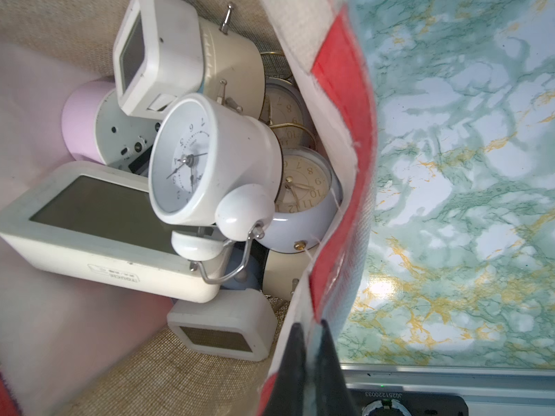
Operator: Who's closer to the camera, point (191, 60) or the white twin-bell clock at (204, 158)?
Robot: the white twin-bell clock at (204, 158)
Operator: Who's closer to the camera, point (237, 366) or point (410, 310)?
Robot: point (237, 366)
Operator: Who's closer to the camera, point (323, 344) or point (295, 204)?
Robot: point (323, 344)
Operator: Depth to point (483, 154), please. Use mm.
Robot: 254 millimeters
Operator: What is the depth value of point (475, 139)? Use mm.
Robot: 255 millimeters
